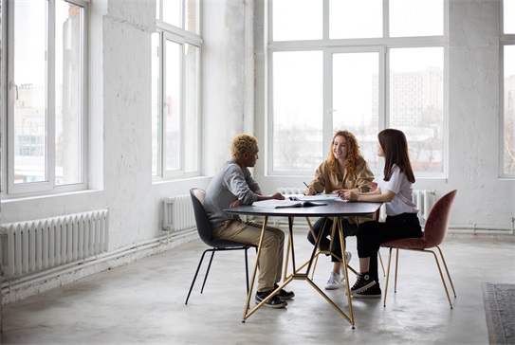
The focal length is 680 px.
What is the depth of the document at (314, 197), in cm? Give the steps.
Edges: (289, 197), (338, 197)
Actual size ≈ 37.5 cm
Apparent size = 338 - 289 = 49 px
Distance = focal length · actual size / apparent size = 680 · 37.5 / 49 = 520.4 cm
